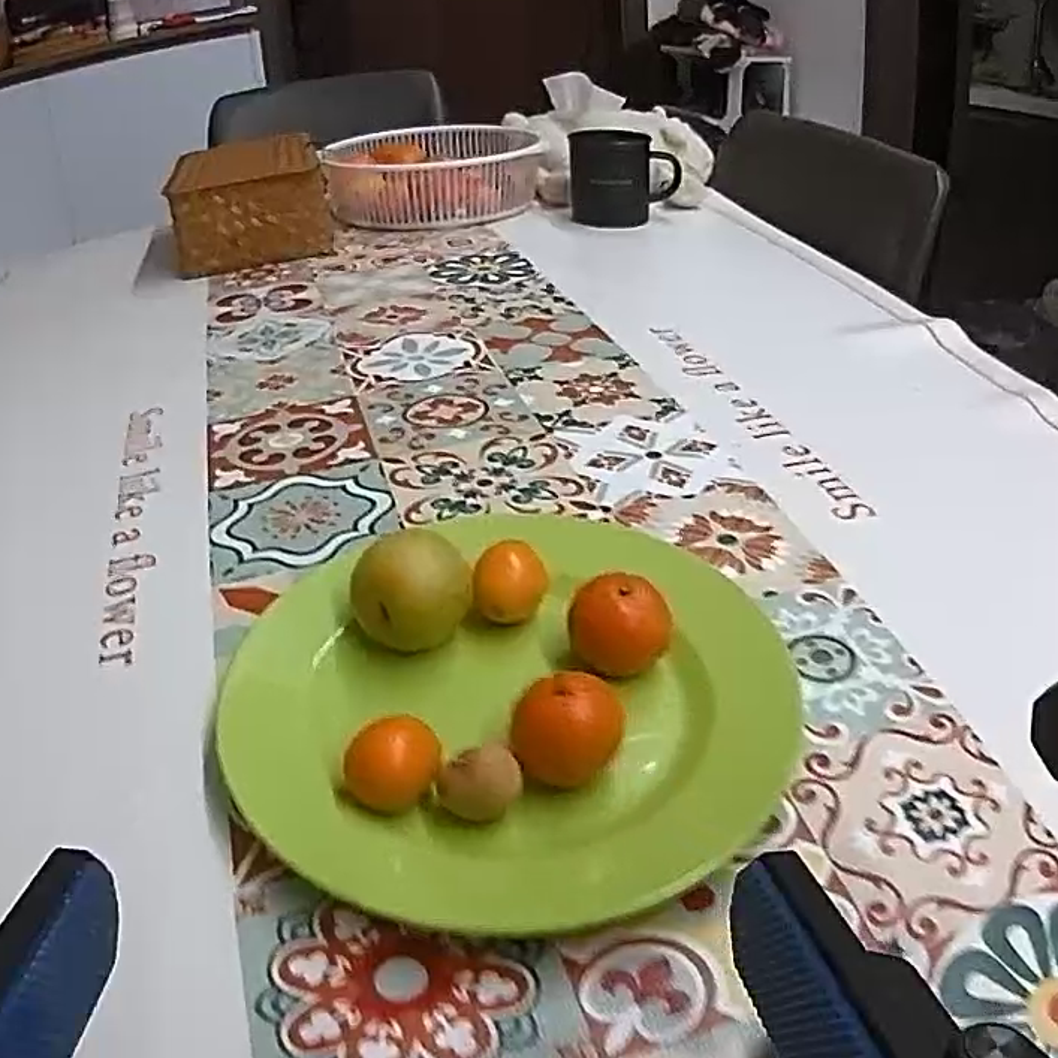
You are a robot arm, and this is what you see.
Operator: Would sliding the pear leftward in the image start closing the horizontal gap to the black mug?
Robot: no
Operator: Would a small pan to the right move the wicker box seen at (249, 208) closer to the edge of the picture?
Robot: yes
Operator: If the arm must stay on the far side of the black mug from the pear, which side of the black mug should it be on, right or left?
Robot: right
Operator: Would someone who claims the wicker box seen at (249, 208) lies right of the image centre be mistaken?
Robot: yes
